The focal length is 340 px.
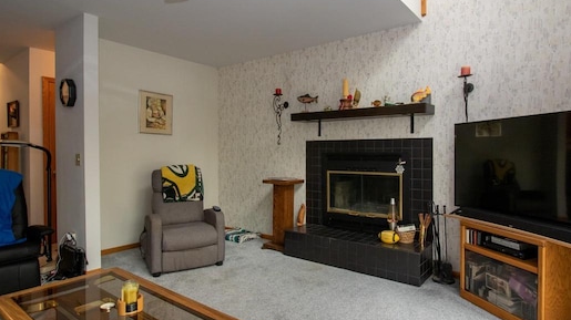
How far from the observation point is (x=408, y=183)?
3316 millimetres

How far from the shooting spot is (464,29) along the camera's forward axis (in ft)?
9.64

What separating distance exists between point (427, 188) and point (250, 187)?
243 cm

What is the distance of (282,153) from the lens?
4.40 meters

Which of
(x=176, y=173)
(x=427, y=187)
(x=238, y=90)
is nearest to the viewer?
(x=427, y=187)

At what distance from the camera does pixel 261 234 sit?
4.59m

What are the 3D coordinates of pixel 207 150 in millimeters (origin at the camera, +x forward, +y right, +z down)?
(5089, -1122, -146)

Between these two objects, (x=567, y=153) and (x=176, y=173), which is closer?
(x=567, y=153)

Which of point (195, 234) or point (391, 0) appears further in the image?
point (195, 234)

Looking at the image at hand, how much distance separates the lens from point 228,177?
5.06 metres

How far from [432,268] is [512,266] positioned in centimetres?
92

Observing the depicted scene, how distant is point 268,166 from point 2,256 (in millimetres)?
2702

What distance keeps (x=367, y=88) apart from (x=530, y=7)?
1555mm

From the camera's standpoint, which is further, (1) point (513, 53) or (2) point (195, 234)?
(2) point (195, 234)

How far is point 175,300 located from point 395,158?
7.94 ft

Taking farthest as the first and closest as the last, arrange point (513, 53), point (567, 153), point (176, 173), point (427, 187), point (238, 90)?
point (238, 90) > point (176, 173) > point (427, 187) > point (513, 53) > point (567, 153)

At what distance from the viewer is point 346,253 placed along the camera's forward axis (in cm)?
328

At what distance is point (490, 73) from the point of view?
2.79 meters

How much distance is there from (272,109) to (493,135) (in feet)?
8.95

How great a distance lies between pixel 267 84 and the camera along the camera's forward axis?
454 centimetres

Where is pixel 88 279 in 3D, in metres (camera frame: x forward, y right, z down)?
(2.26, -1.24, 0.75)

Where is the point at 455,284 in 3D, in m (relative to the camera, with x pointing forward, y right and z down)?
(2.85, 1.46, 1.07)

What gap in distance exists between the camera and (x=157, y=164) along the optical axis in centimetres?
455
